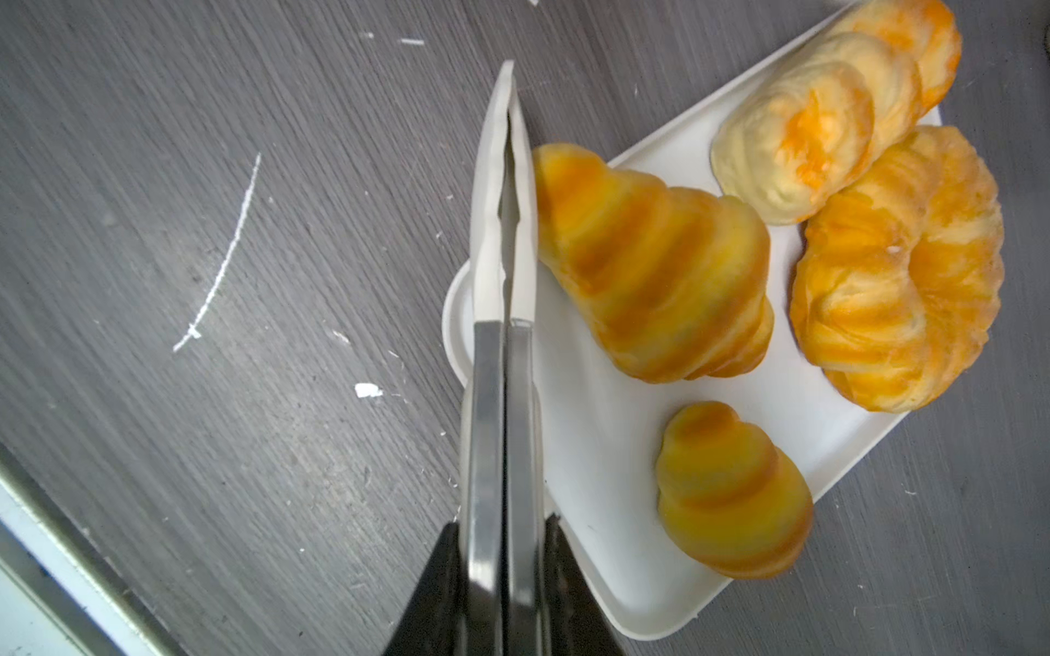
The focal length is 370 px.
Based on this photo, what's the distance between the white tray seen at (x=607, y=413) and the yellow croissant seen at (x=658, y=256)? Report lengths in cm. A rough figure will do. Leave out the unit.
9
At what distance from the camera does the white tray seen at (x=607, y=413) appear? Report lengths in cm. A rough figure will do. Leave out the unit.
19
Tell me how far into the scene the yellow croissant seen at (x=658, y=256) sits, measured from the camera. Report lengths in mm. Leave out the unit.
134
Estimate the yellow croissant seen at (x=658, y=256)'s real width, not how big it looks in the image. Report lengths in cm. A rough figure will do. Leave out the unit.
8
